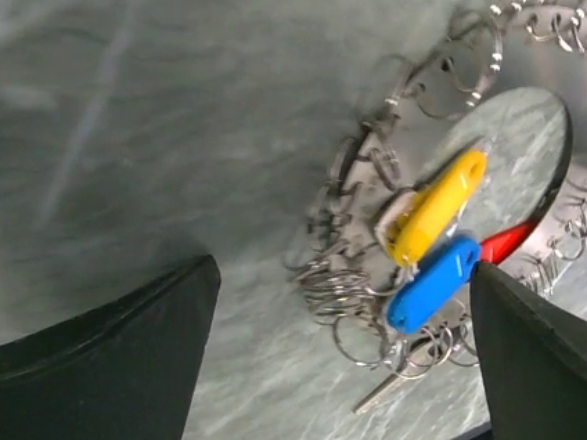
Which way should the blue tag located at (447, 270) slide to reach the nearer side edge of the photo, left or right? right
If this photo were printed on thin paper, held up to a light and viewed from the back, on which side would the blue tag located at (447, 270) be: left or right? left
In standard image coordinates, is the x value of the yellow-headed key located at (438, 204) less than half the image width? no
